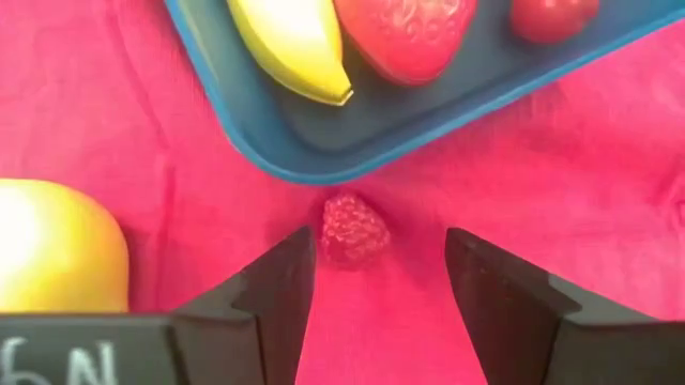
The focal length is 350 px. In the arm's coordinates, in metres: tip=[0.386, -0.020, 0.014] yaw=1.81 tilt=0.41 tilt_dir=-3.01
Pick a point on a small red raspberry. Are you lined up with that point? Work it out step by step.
Small red raspberry: at (353, 227)
Where the gripper would land: (366, 243)
Offset right in the image ~ -0.005 m
Offset up in the image ~ 0.006 m
Image right, in the arm's axes = (cos(yaw), sin(yaw)) = (cos(1.81), sin(1.81)) = (-0.237, 0.972)
Image up, in the arm's axes = (-sin(yaw), cos(yaw)) = (-0.972, -0.237)
Move = offset right * image right + offset up * image up = -0.005 * (-0.237, 0.972) + 0.006 * (-0.972, -0.237) = (-0.005, -0.006) m
Target = tip + move = (0.386, -0.020) + (-0.005, -0.006) = (0.381, -0.026) m
Distance to move = sqrt((-0.005)**2 + (-0.006)**2) = 0.008 m
Lined up (within 0.02 m)? 0.008 < 0.02, so yes
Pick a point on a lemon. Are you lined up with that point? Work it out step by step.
Lemon: at (54, 257)
Where the gripper would land: (366, 243)
Offset right in the image ~ -0.091 m
Offset up in the image ~ -0.001 m
Image right, in the arm's axes = (cos(yaw), sin(yaw)) = (cos(1.81), sin(1.81)) = (-0.237, 0.972)
Image up, in the arm's axes = (-sin(yaw), cos(yaw)) = (-0.972, -0.237)
Move = offset right * image right + offset up * image up = -0.091 * (-0.237, 0.972) + (-0.001) * (-0.972, -0.237) = (0.023, -0.088) m
Target = tip + move = (0.386, -0.020) + (0.023, -0.088) = (0.409, -0.108) m
Distance to move = sqrt(0.023**2 + (-0.088)**2) = 0.091 m
Lined up (within 0.02 m)? 0.091 >= 0.02, so no
